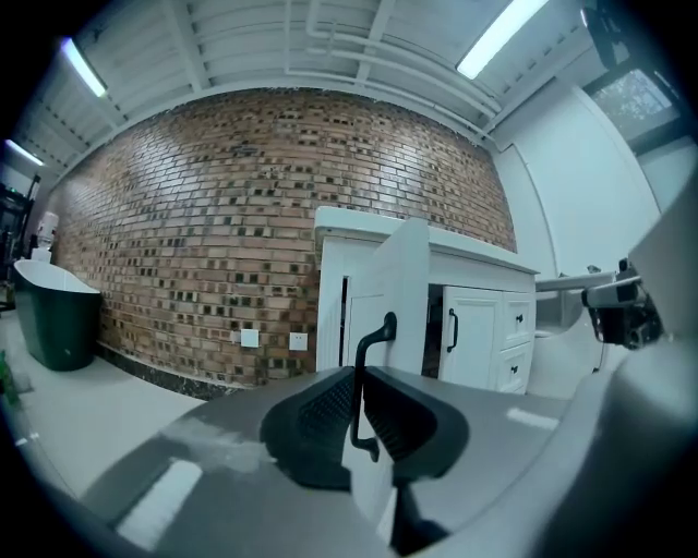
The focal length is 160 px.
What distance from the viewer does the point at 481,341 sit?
0.44 meters

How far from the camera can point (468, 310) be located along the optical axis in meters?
0.44

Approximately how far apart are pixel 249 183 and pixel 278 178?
176 millimetres

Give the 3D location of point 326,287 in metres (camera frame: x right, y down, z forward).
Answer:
(-0.056, 0.014, 0.360)

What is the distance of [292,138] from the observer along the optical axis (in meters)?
0.85

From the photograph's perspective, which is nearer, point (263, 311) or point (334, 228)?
point (334, 228)

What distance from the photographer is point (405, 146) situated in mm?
1016

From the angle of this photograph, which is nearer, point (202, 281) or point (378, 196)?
point (202, 281)

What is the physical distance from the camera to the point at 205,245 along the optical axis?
27.62 inches

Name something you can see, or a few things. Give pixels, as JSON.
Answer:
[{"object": "black door handle", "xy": [357, 391]}]

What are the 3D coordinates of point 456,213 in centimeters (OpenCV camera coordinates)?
(76.6, -49.9, 103.8)

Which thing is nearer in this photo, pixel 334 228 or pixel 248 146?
pixel 334 228

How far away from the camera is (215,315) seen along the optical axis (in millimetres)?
682

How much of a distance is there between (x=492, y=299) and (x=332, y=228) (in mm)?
574

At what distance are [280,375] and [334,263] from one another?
684mm

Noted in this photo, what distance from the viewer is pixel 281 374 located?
0.71m

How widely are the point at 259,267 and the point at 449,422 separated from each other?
87.3 centimetres

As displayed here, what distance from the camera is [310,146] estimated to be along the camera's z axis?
86.6cm
